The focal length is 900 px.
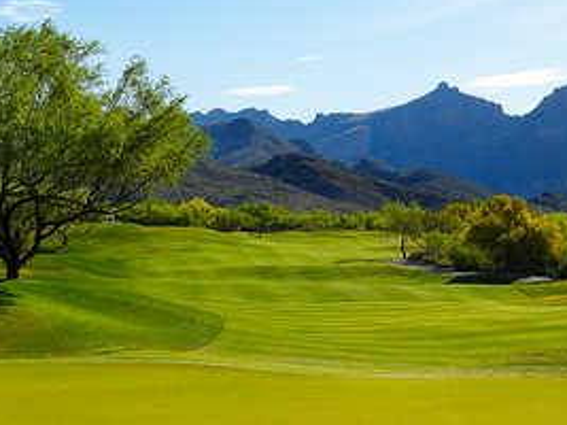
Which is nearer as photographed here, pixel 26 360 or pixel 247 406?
pixel 247 406

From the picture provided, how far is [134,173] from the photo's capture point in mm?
45377

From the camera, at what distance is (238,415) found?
60.0ft

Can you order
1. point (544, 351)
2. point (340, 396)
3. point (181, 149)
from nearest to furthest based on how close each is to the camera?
point (340, 396), point (544, 351), point (181, 149)

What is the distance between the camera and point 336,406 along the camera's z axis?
19.6m

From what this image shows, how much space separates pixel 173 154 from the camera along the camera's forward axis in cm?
4620

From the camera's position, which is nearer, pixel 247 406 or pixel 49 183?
pixel 247 406

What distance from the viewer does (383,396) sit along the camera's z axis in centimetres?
2152

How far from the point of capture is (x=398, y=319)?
167ft

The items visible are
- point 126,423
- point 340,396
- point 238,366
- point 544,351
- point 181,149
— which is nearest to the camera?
point 126,423

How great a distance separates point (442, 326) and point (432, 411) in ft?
88.7

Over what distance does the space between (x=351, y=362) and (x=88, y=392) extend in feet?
51.8

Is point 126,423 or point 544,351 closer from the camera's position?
point 126,423

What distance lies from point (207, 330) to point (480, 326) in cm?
1317

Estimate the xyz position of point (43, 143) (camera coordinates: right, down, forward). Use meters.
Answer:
(-11.35, -3.28, 41.71)

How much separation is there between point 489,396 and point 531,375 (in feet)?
23.2

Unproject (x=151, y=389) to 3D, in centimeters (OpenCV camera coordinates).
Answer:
(-318, 430, 2173)

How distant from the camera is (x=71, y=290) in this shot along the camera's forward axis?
44.6 meters

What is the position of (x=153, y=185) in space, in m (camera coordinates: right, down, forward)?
(-6.85, -1.40, 47.40)

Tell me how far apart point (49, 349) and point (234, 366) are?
29.1 feet

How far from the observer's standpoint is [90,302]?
4340 cm

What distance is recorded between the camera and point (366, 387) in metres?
23.1

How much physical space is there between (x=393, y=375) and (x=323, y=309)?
105 feet
